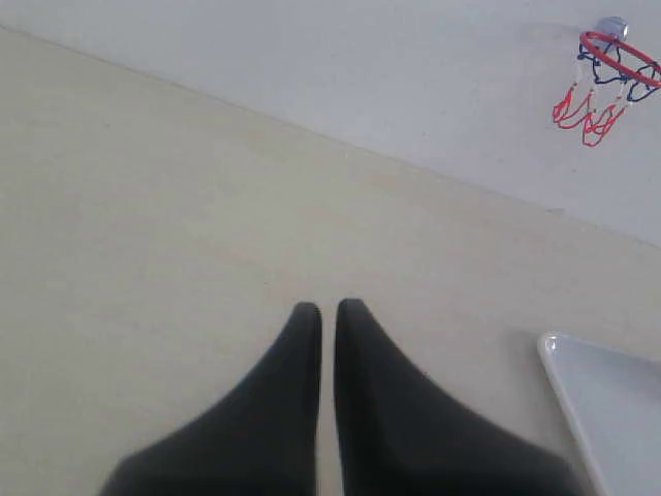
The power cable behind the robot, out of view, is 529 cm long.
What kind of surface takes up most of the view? A plain, light beige flat surface
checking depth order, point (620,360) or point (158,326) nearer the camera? Point (158,326)
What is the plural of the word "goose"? The plural of "goose" is "geese".
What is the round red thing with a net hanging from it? A small basketball hoop
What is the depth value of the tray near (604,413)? 409 mm
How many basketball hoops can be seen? There is one basketball hoop.
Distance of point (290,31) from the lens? 622 mm
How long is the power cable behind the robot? The power cable is 529 cm long.
